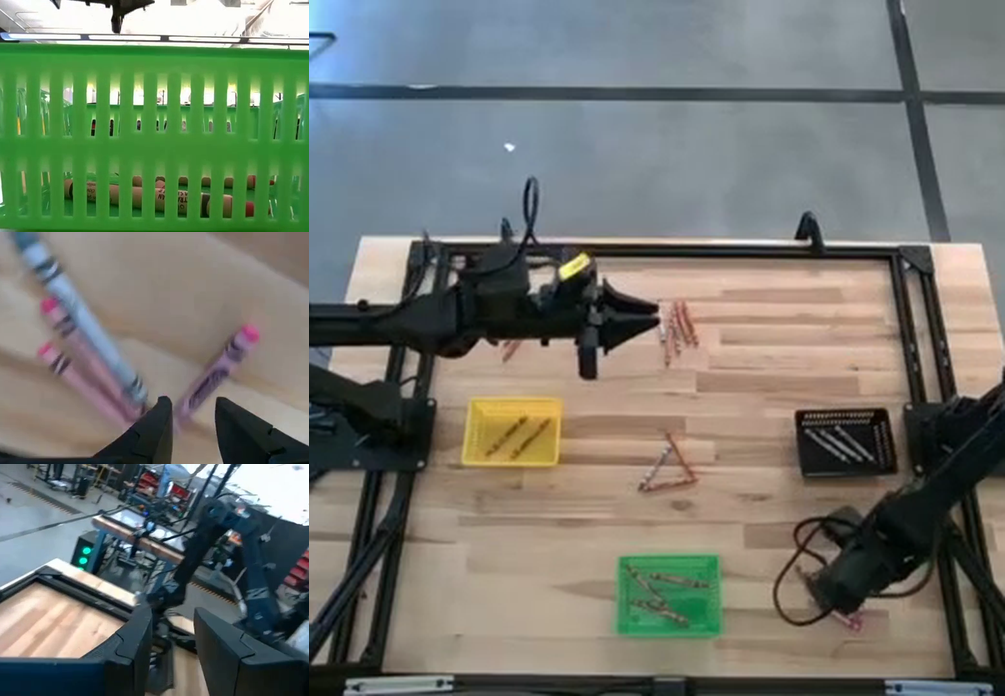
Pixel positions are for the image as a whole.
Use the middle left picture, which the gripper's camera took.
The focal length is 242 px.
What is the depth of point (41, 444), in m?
0.17
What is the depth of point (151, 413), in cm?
8.5
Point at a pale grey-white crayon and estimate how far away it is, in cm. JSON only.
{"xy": [82, 329], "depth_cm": 10.2}
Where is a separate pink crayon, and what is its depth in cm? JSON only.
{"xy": [218, 369], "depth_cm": 11.5}
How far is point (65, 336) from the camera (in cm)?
10.5
